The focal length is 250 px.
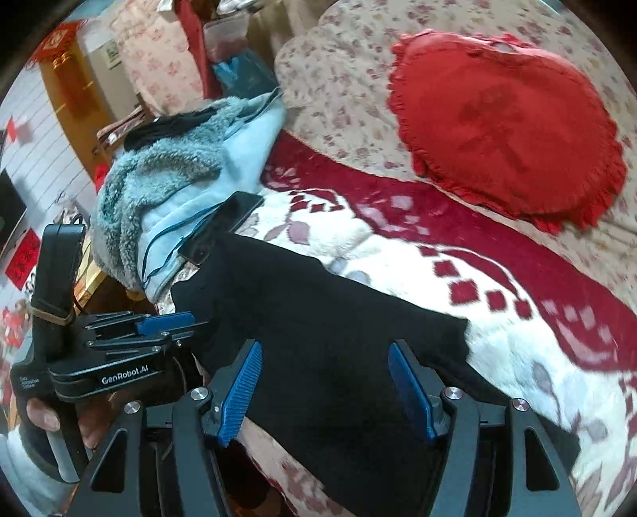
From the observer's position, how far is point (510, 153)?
22.8 centimetres

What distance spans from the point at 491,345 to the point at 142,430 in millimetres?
220

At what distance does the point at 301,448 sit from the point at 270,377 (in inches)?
2.40

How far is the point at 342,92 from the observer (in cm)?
48.1

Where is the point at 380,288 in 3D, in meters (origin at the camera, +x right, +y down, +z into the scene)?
(0.055, 0.006, 0.219)

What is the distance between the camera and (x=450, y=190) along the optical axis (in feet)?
1.149

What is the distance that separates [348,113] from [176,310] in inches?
21.90

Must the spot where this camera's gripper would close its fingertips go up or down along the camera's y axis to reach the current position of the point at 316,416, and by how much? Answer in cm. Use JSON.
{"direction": "down", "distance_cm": 5.5}

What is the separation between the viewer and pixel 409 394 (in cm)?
8.6

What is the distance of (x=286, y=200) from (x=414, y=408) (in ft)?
1.192

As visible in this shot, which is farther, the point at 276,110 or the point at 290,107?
the point at 290,107

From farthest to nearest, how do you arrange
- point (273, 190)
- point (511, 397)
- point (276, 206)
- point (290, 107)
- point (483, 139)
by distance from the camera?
point (290, 107)
point (273, 190)
point (276, 206)
point (483, 139)
point (511, 397)

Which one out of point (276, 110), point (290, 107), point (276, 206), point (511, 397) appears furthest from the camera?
point (290, 107)

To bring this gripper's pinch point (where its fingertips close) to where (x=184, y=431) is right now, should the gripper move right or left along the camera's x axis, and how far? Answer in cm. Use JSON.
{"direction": "left", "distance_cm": 4.2}

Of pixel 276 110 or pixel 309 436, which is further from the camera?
pixel 276 110

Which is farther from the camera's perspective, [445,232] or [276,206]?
[276,206]

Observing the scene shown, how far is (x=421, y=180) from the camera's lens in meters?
0.404

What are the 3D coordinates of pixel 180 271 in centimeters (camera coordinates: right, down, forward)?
(-23.1, -1.8, 35.7)

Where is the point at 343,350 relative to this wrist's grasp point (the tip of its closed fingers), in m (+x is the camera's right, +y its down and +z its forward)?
(0.016, 0.012, 0.041)

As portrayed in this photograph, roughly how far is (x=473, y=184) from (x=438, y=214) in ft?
0.388

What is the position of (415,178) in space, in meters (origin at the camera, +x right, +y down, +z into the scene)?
(0.180, -0.198, 0.414)

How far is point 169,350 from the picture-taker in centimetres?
14.8

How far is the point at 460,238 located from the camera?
235 millimetres

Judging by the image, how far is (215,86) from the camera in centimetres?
68.0

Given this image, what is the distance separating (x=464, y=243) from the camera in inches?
9.03

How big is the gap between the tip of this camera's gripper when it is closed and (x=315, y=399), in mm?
54

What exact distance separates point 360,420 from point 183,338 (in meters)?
0.145
